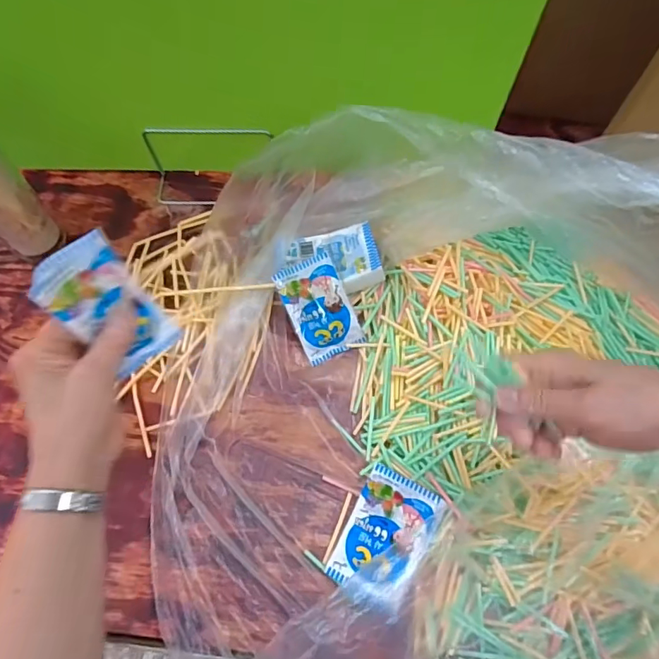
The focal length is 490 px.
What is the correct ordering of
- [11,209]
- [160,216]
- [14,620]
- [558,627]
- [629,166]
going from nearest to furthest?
[14,620], [629,166], [558,627], [11,209], [160,216]

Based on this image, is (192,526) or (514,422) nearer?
(514,422)

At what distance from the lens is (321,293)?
498 millimetres

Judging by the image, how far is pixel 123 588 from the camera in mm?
426

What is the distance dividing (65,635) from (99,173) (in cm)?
51.2

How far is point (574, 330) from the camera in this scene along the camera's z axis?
488mm

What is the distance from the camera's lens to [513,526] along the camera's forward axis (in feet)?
1.343

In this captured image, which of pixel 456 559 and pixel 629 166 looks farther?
pixel 456 559

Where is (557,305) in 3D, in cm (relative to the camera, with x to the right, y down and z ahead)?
(23.6, -2.5, 50.4)

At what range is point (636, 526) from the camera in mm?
403

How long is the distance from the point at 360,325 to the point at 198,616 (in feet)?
0.995

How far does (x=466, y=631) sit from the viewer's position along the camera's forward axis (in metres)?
0.402

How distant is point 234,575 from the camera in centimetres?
43.1

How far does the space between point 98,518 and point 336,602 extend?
187 millimetres

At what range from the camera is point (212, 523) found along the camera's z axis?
0.439 m

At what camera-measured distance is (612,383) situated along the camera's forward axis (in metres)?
0.300

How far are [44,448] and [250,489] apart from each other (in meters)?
0.199

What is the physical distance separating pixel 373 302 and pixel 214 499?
25.3 cm

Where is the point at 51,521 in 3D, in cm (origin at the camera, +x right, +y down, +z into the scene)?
(-17.2, 11.8, 30.0)

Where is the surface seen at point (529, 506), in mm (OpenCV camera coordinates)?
(171, 151, 416)

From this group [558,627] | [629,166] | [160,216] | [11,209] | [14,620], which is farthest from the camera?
[160,216]

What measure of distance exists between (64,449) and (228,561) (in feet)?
0.661
